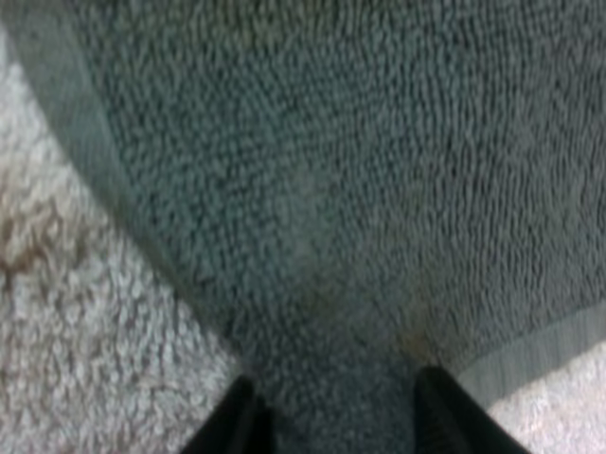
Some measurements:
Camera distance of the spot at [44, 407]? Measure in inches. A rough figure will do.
4 inches
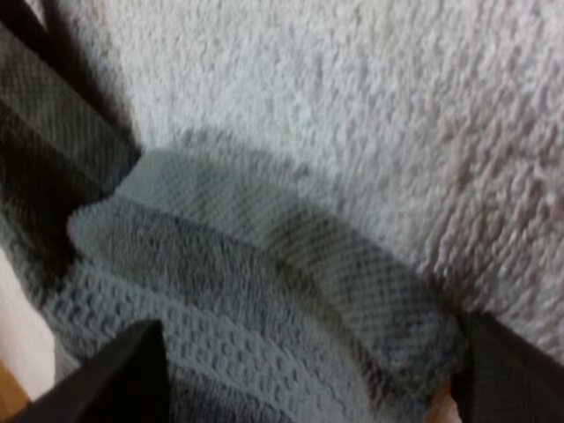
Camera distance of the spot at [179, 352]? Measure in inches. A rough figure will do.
6 inches
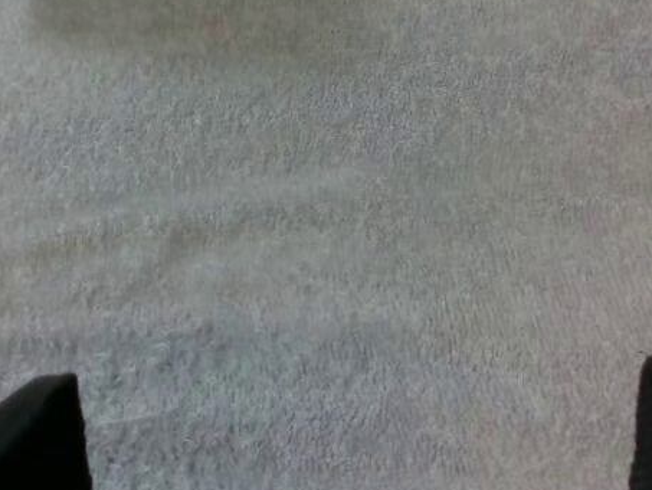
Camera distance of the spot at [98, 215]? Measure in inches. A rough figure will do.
15 inches
